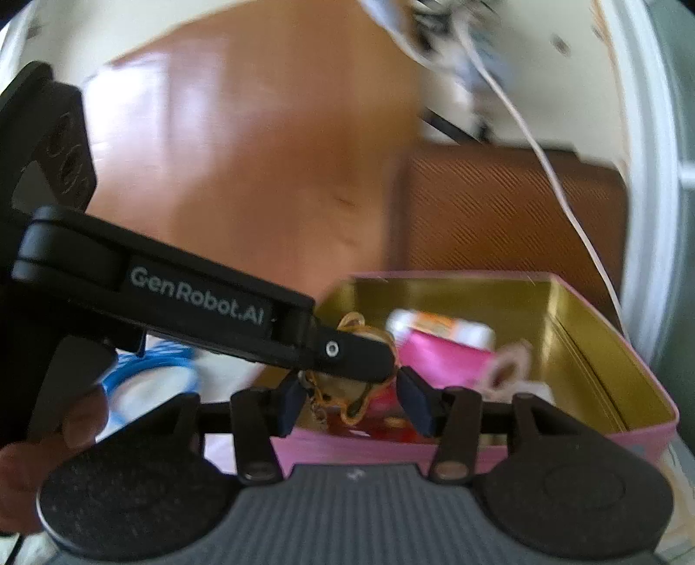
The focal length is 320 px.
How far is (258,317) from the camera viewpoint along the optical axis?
0.09 m

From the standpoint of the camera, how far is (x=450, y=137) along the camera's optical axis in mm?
378

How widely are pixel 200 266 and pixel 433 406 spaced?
0.257 ft

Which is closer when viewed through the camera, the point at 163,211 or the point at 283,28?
the point at 283,28

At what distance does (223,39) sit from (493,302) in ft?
1.96

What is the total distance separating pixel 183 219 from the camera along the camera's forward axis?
1.620ft

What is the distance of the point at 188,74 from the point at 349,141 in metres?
0.33

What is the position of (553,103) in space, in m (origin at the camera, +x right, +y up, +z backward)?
(0.282, 0.279, -0.329)

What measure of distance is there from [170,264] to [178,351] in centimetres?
35.0

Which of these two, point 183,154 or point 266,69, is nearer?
point 266,69

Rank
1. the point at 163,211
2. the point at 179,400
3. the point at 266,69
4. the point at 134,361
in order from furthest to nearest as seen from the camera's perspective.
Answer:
the point at 163,211 → the point at 266,69 → the point at 134,361 → the point at 179,400

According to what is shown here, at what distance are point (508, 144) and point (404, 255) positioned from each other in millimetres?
213

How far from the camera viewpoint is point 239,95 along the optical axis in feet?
1.31

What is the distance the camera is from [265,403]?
0.301 feet

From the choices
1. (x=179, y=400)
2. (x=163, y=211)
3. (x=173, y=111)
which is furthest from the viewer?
(x=163, y=211)

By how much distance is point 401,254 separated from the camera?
0.44 meters

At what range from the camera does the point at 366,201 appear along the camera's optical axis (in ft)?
1.42

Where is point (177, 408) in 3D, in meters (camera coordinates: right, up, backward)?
(-0.048, -0.029, -0.077)

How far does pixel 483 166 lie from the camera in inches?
14.34

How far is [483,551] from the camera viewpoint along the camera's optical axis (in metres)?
0.04

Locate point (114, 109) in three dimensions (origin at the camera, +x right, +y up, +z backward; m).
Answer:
(-0.506, 0.408, -0.456)

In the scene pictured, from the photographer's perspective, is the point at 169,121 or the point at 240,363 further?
the point at 169,121

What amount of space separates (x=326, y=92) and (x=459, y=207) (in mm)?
239
